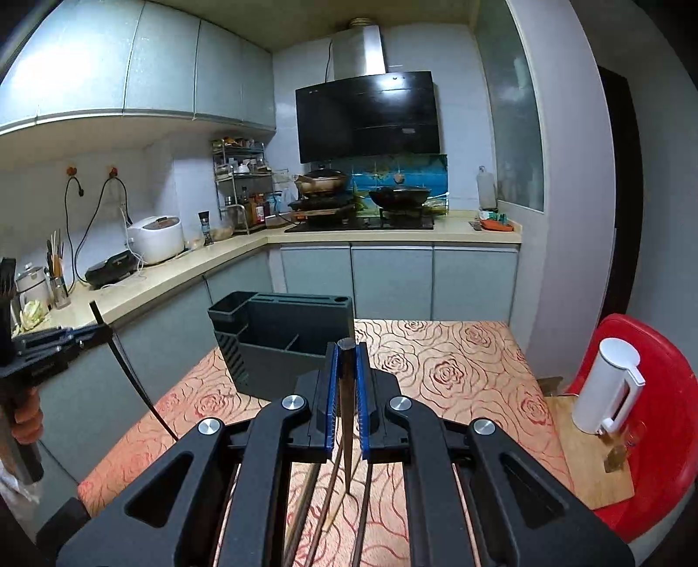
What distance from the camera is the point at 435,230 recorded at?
3.628ft

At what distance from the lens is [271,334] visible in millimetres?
393

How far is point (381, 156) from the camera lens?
4.934 feet

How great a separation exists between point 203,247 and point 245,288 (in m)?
0.357

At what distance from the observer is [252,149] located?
4.947 feet

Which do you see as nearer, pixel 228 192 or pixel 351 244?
pixel 351 244

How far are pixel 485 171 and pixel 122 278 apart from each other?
76.23 inches

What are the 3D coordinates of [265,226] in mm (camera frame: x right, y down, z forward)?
(-502, -369, 1585)

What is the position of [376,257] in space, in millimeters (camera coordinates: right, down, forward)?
(132, -128, 1174)

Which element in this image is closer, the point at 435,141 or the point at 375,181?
the point at 435,141

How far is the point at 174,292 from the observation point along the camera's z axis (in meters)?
0.788

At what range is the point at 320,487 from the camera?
0.250 meters

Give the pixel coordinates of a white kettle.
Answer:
[611, 384]

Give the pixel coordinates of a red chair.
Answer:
[645,392]

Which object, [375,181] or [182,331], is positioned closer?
[182,331]

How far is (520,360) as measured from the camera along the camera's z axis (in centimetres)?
41.7

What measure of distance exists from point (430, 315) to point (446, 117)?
116.8cm

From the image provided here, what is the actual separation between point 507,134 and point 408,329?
3.753 ft

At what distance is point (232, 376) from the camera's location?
0.408 metres
